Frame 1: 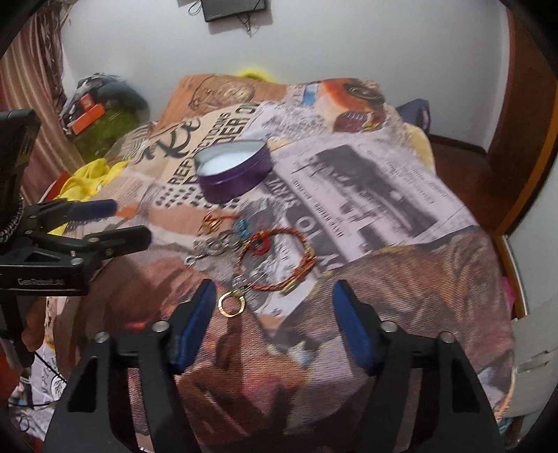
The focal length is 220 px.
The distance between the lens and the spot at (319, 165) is 253 mm.
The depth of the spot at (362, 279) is 139 mm.
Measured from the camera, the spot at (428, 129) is 1007 mm away.
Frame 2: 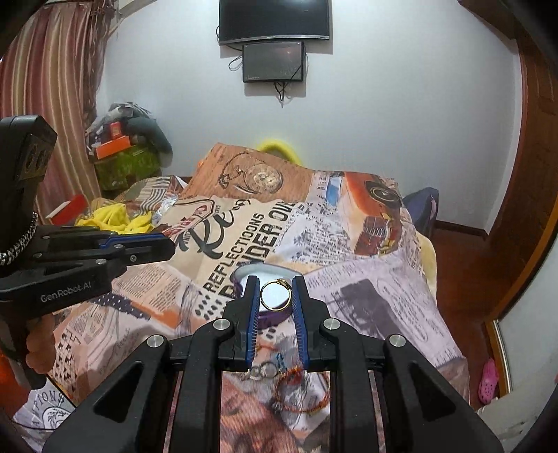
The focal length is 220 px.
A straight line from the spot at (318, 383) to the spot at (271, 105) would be 1496 mm long.
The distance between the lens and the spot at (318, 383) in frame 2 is 186 mm.
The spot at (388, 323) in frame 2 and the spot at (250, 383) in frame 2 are 193 mm apart.
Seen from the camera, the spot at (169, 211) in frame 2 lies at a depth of 631 mm.
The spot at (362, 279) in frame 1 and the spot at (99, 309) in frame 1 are 219 mm apart.
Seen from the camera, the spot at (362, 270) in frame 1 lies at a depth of 144 mm.
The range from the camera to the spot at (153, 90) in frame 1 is 1249 mm.
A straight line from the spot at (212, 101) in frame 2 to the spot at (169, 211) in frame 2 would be 1136 mm long.
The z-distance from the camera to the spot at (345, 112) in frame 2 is 1204 mm.
